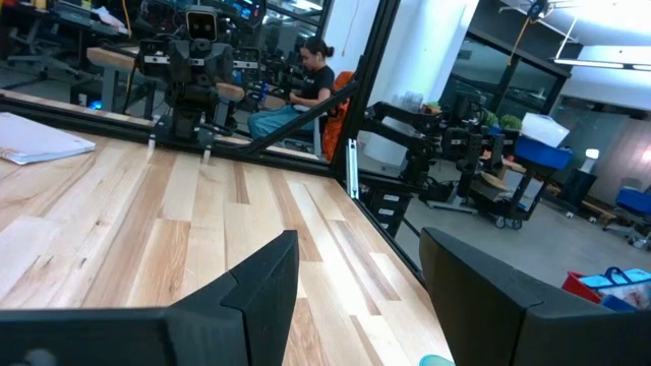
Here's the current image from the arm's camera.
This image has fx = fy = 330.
1. The spot at pixel 283,23 and the spot at pixel 24,28: distance? [metres] Answer in a sentence.
I'd say 2.77 metres.
2. Is the spot at pixel 16,294 located more distant from the camera compared to the spot at pixel 524,186? True or false?
false
3. When you look at this picture and think about how far things are from the camera, which would you say is nearer, the spot at pixel 527,41 or the spot at pixel 24,28? Answer in a sentence.
The spot at pixel 24,28 sits closer.
4. need distance the spot at pixel 16,294 to the spot at pixel 412,96
[metres] Tell me briefly.
Around 3.62 metres, point to point.
5. Hey, which is nearer the camera, the spot at pixel 400,209 or the spot at pixel 283,23? Answer in a sentence.
The spot at pixel 400,209 is in front.
6. Measure the spot at pixel 527,41 to the spot at pixel 400,209, straight line. [metres] Answer in a sentence.
I'd say 4.62 metres.
7. Tell me the distance from the viewpoint to the spot at pixel 412,96. [metres] Tell me briefly.
3.53 metres or so.
